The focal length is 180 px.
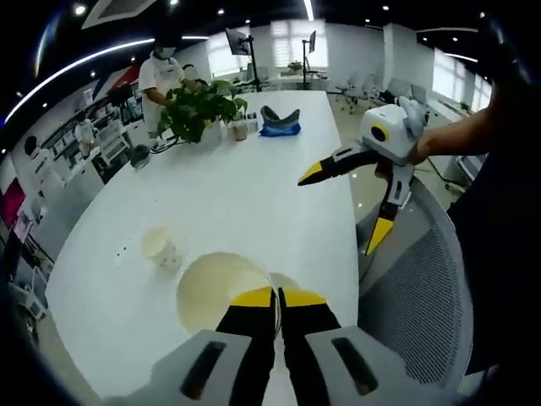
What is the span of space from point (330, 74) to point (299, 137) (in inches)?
190.09

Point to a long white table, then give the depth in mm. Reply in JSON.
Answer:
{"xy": [254, 194], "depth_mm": 486}

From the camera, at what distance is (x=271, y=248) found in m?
0.364

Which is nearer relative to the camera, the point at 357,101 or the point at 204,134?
the point at 204,134

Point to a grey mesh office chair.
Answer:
(423, 296)

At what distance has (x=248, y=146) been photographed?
2.292 ft

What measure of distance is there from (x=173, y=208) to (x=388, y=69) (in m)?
5.365

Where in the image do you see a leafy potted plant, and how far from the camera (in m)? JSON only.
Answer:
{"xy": [199, 106], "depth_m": 0.575}

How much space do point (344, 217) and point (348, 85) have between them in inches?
203.95

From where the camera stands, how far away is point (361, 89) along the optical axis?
131.68 inches

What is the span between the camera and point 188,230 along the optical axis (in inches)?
16.36

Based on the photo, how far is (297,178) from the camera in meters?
0.520

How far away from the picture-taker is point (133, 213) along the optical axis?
48.4 cm

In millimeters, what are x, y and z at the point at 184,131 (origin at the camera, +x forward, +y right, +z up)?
(649, -381, 300)

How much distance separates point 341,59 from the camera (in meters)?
3.512

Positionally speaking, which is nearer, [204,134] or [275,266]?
[275,266]

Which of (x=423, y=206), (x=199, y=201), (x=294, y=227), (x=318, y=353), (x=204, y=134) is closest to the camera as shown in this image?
(x=318, y=353)

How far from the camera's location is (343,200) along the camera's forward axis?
43.8 cm

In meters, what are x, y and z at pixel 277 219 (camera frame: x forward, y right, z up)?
(0.418, 0.007, -0.040)

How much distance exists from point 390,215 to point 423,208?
11.7 cm
